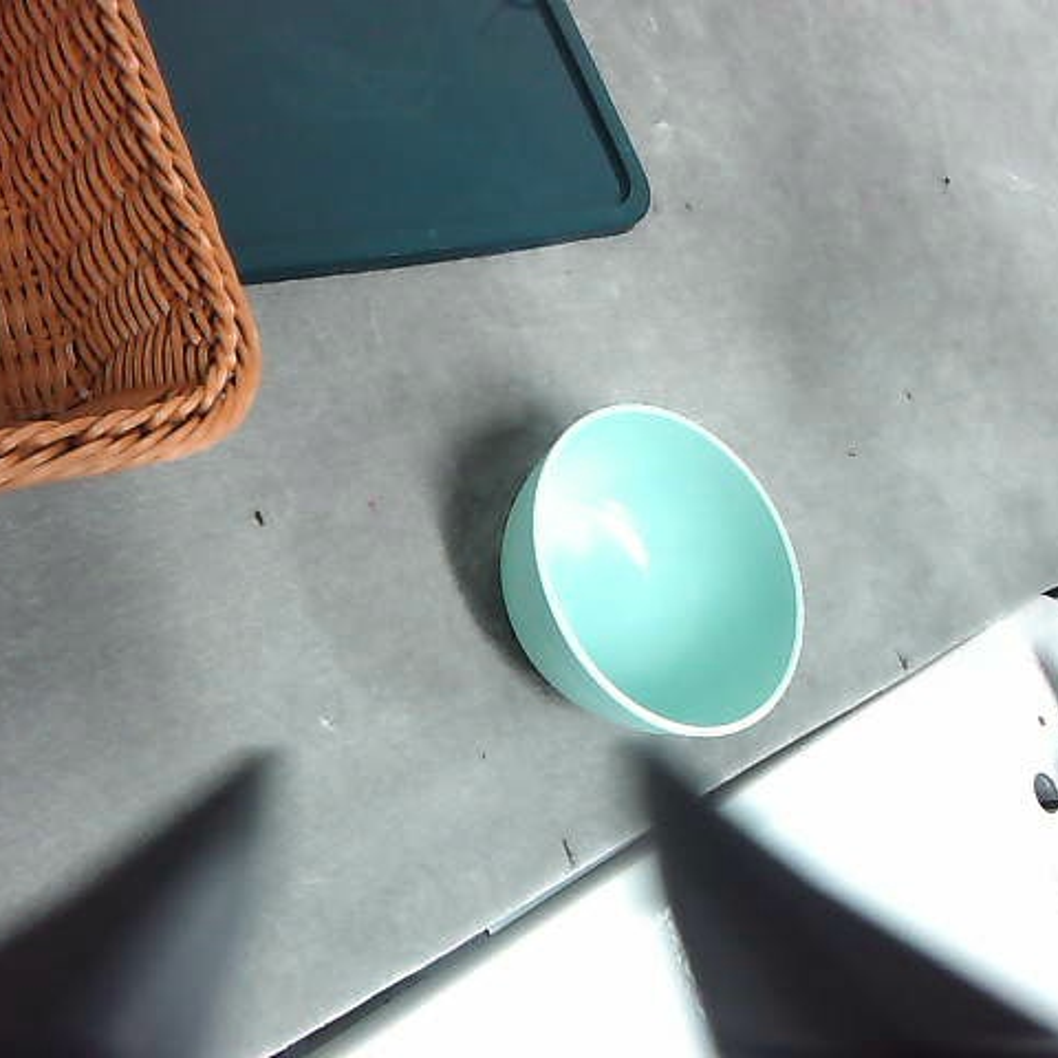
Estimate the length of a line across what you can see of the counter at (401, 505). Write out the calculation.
Physical span ≈ 24.0 cm
Edges: (268, 286), (610, 850)
Apparent span = √((610 - 268)² + (850 - 286)²) = 660 px
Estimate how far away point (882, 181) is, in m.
0.616
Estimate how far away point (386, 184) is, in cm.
41.0
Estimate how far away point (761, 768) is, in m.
0.416
